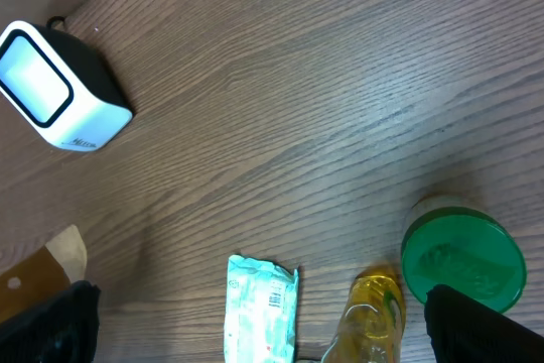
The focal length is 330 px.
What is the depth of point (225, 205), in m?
0.348
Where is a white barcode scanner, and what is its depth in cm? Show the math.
Pixel: (49, 75)
Endpoints: (23, 115), (93, 51)
Apparent size = sqrt((93 - 23)^2 + (115 - 51)^2) = 95 px
Physical size ≈ 10.3 cm
Distance from the camera = focal length * physical size / apparent size = 330 * 10.3 / 95 = 35.8 cm
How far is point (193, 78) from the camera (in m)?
0.347
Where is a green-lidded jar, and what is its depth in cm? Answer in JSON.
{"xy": [459, 250], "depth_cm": 19.1}
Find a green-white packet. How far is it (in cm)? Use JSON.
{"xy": [263, 286], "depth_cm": 31.5}
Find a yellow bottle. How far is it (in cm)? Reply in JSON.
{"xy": [366, 343], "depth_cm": 20.8}
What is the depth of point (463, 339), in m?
0.078
